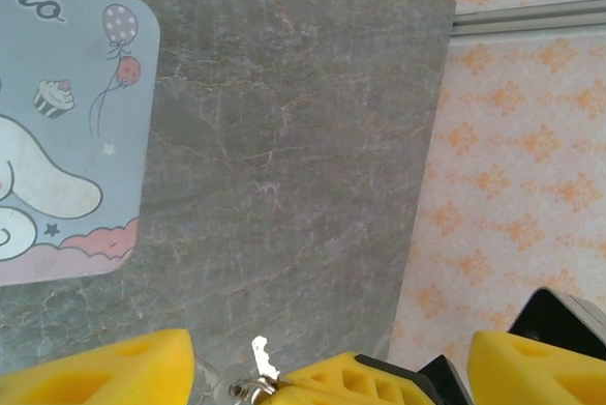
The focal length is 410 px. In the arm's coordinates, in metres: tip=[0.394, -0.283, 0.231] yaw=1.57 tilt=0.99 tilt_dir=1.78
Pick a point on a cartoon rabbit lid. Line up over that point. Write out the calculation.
Cartoon rabbit lid: at (80, 40)
Spot straight below the gripper: (55, 233)
Offset right in the image ≈ 0.022 m
Offset up in the image ≈ 0.078 m
Image right, in the arm's axes = (cos(yaw), sin(yaw)) = (cos(1.57), sin(1.57)) = (0.001, 1.000)
Image up, in the arm's axes = (-sin(yaw), cos(yaw)) = (-1.000, 0.001)
Move = offset right × image right + offset up × image up = 0.022 × (0.001, 1.000) + 0.078 × (-1.000, 0.001) = (-0.078, 0.022) m
Target = tip + move = (0.394, -0.283) + (-0.078, 0.022) = (0.316, -0.261) m
Distance to move = √((-0.078)² + 0.022²) = 0.081 m
Lined up already (within 0.02 m)? 0.081 ≥ 0.02, so no
